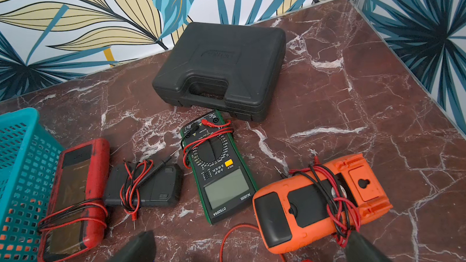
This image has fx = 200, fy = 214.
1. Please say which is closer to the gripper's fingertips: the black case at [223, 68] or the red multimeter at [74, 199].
the black case
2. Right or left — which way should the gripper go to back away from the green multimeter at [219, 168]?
right
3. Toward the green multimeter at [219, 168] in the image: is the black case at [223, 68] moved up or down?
down
